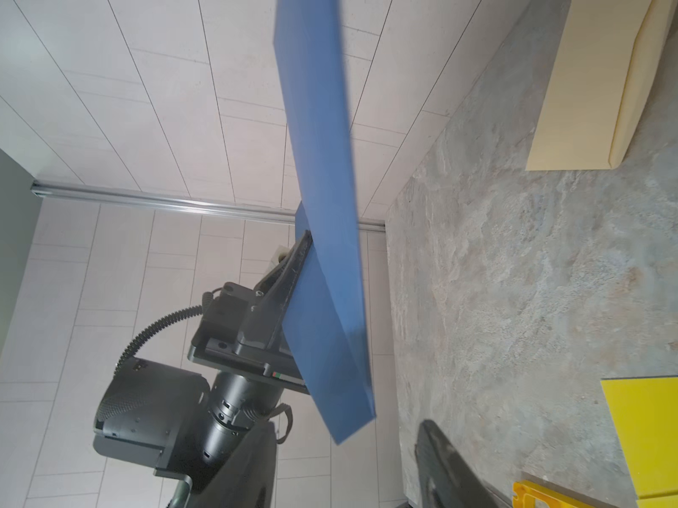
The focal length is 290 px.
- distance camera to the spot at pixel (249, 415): 9 inches
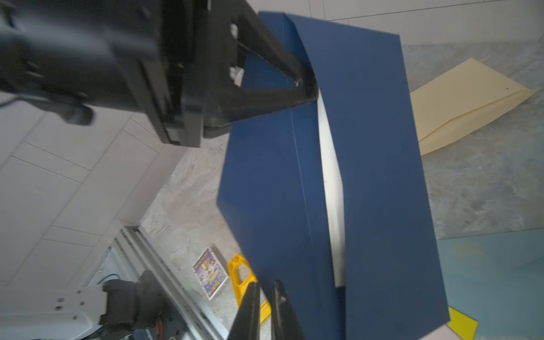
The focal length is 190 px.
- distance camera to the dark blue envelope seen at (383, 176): 6 inches
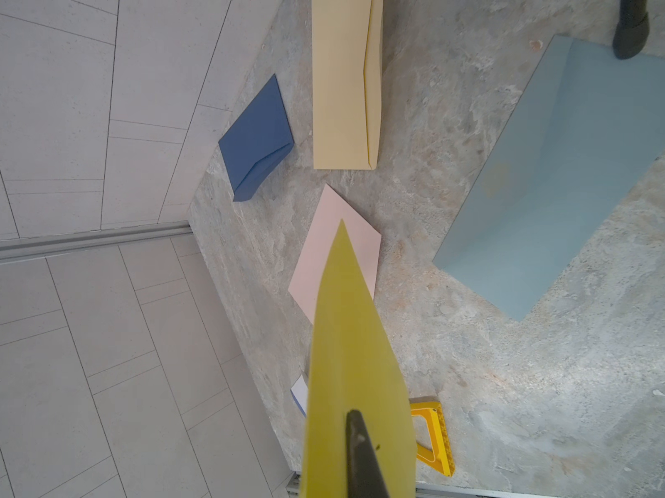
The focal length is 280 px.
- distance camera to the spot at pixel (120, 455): 23 inches
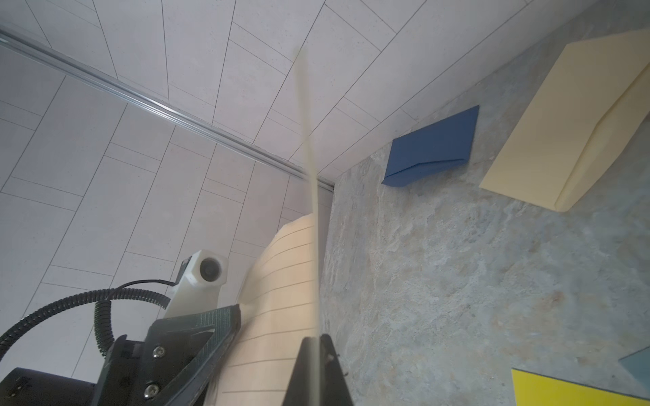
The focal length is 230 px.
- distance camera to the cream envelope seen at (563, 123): 13 inches
